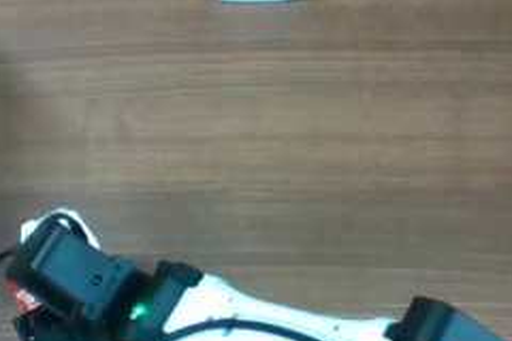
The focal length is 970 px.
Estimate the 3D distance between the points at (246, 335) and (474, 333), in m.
0.141
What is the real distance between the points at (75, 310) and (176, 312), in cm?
10.7
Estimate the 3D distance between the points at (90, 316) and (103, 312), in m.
0.010
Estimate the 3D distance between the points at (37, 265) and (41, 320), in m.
0.134
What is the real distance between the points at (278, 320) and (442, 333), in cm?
11.2
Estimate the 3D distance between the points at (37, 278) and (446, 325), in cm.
31.9
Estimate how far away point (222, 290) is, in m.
0.615
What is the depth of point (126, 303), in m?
0.694
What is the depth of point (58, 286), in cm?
67.5
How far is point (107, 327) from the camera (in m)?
0.688
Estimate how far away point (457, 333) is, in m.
0.483
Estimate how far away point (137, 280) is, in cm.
69.9
